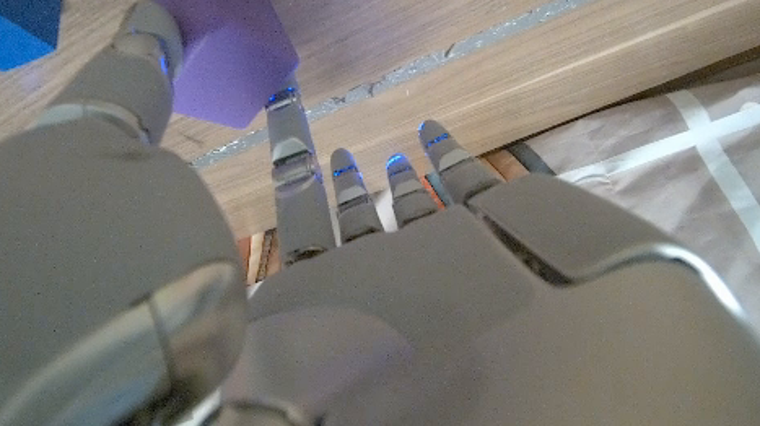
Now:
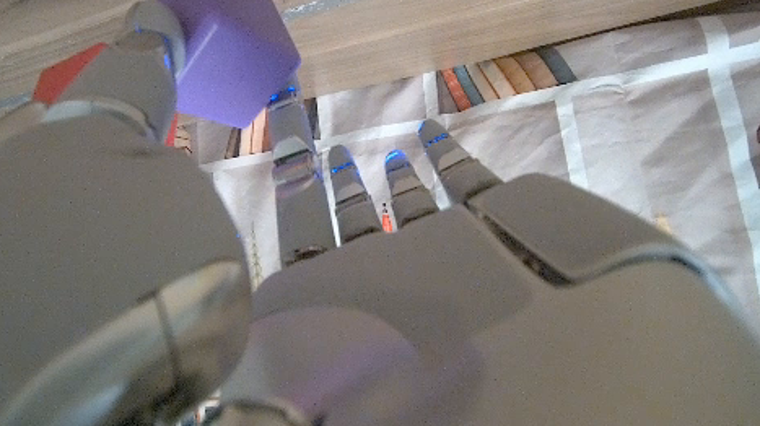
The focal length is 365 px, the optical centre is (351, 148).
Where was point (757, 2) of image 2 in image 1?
[725, 71]
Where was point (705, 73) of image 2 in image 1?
[694, 151]
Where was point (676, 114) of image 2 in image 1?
[676, 200]
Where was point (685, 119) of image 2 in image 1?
[689, 204]
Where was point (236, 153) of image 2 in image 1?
hidden
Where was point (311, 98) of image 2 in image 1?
hidden
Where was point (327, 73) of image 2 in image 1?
hidden
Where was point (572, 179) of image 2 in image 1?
hidden
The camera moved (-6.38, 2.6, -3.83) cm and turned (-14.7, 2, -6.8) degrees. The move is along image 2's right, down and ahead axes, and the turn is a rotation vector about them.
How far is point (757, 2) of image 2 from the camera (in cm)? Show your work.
Match in image 1: (725, 71)
Lens distortion: small, but non-square pixels can throw off triangulation
Estimated depth ≈ 41.4 cm
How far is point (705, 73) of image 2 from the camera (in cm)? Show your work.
Match in image 1: (694, 151)
Lens distortion: small
With the camera's turn undone = (694, 151) rotated by (14.7, -2, 6.8) degrees = (679, 97)
Disparity in x = 679 - 705 = -26 px
Pixels from centre = 679 - 351 = 328 px
Depth = (focal length * move right - pixels from centre * move ahead) / disparity = (365 * (-6.38) - 328 * (-3.83)) / (-26) = (-2328.7 - (-1256.24)) / (-26) = -1072.46 / (-26) = 41.2 cm
